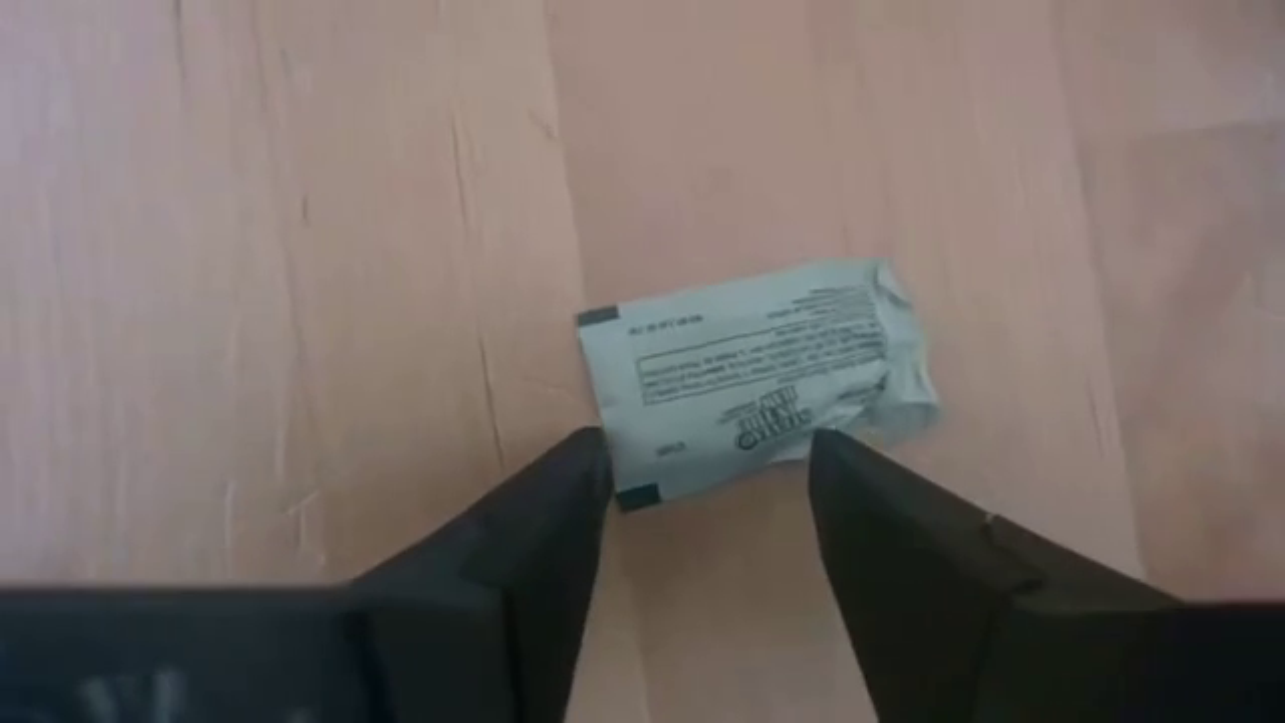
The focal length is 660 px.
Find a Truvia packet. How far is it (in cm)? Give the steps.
Position in the image: (755, 360)
Edges: (601, 412), (921, 336)
Apparent size = √((921 − 601)² + (412 − 336)²) = 329 px
True size ≈ 5.6 cm
Depth = focal length × true size ÷ apparent size = 660 × 5.6 ÷ 329 = 11.2 cm
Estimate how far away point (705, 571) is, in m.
0.11
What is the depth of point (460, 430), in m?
0.10
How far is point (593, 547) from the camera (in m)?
0.10
